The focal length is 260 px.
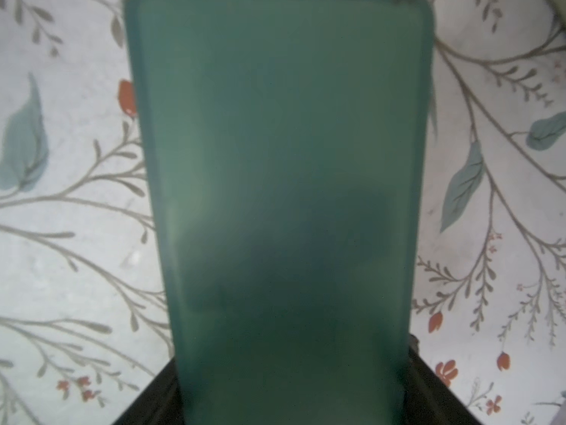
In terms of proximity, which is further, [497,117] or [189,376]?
[497,117]

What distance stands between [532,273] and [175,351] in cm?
17.3

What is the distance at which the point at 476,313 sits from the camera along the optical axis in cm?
12.7

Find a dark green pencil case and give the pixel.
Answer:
[281, 179]

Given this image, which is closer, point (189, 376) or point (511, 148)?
point (189, 376)

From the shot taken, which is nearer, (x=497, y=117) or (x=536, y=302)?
(x=497, y=117)

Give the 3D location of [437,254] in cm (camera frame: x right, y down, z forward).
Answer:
(7.3, 1.9, 11.6)

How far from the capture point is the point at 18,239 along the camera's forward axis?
0.086 metres

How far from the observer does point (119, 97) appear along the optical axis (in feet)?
0.276

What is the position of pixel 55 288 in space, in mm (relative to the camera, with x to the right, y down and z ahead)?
(-77, 24, 90)

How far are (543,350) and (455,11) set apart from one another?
6.98 inches

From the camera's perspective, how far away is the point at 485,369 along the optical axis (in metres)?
0.135

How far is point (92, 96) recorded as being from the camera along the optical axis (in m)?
0.083

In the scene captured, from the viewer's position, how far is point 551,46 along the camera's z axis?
0.108m

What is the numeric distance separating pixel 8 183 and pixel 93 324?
50 mm

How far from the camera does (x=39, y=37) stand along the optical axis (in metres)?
0.078

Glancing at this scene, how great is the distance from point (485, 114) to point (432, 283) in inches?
2.95

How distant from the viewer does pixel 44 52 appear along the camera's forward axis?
0.079 meters
